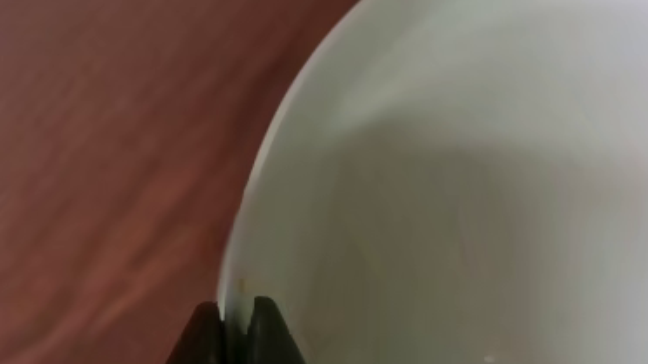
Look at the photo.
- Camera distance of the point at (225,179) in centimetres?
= 22.3
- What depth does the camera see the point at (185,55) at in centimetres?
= 24.4
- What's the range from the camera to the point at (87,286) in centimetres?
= 22.8
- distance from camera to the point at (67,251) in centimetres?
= 23.5
